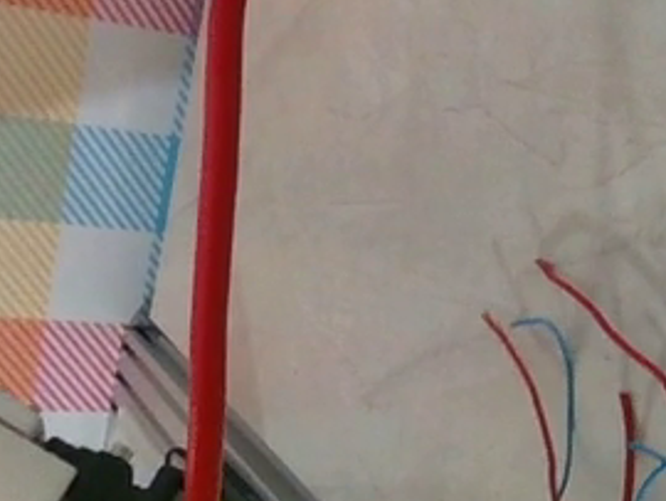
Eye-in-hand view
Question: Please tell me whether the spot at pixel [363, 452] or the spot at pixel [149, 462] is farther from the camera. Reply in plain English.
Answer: The spot at pixel [149, 462] is the farther one.

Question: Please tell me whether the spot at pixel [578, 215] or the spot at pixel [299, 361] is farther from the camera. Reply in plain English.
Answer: The spot at pixel [299, 361] is the farther one.

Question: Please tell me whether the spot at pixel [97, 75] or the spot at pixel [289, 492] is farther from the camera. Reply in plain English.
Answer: The spot at pixel [97, 75] is the farther one.

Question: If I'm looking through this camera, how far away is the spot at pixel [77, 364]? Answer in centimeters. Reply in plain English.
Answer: It's about 84.9 cm away.

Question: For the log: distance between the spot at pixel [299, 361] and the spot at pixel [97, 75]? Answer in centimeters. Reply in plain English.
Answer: Close to 34.3 cm.

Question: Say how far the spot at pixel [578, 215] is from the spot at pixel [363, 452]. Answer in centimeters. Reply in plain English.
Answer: Roughly 18.6 cm.

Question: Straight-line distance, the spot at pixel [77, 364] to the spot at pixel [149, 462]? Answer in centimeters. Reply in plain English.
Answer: Estimated: 12.5 cm.

